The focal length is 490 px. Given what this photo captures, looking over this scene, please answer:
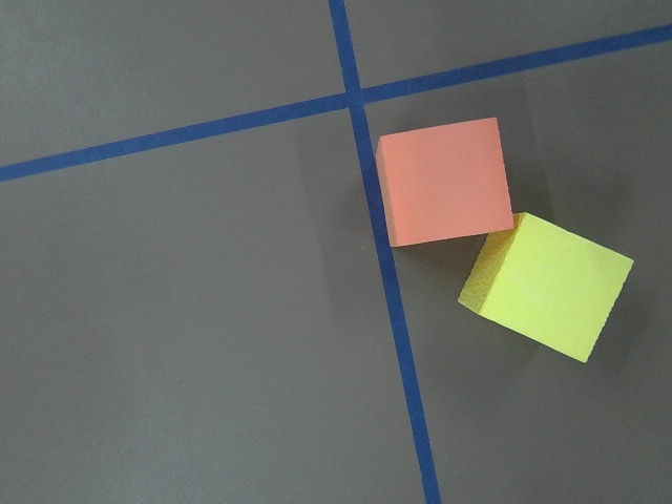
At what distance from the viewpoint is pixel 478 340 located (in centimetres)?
32.4

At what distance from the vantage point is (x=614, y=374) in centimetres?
32.1

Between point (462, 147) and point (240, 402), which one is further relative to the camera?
point (240, 402)

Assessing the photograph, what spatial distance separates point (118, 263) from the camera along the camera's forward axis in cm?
33.3

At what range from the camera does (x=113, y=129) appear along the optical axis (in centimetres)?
32.9

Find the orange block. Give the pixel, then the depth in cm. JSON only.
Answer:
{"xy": [446, 181], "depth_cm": 25.0}

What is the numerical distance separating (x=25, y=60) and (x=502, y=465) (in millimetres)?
424

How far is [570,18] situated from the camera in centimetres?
31.2

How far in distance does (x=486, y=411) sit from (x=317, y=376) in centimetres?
11.5

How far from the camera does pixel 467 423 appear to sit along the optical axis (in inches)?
12.87

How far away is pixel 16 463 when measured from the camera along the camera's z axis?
0.343m

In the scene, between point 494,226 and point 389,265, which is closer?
point 494,226

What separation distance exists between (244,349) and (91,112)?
19.0 centimetres

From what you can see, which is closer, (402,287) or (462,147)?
(462,147)

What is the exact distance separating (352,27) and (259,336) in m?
0.214

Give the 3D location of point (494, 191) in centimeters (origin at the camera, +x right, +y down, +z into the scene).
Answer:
(8.1, -3.2, 24.9)

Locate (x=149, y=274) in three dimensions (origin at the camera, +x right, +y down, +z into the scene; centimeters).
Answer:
(-12.7, 1.4, 33.3)

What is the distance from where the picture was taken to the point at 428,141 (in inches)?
9.85
